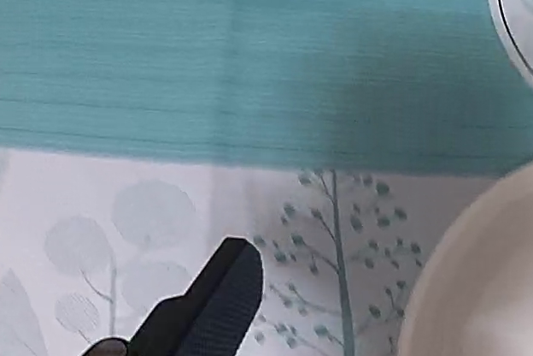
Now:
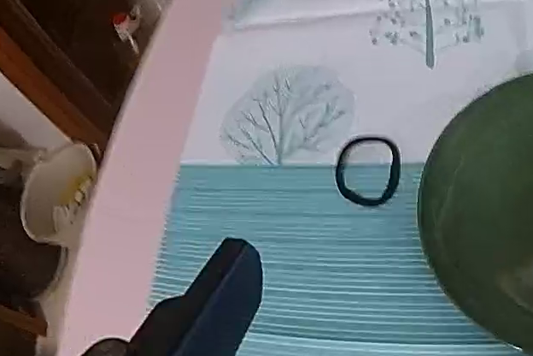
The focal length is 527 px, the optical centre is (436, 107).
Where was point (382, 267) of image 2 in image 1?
out of view
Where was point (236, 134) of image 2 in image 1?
out of view
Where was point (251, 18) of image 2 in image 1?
out of view
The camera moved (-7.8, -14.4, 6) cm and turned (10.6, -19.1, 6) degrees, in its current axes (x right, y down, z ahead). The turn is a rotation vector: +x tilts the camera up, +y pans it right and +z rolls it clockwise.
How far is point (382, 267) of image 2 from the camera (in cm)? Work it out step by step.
Match in image 1: out of view, so can't triangulate
Depth ≈ 29.1 cm
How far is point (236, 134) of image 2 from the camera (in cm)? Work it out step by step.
Match in image 1: out of view, so can't triangulate
Depth ≈ 35.4 cm
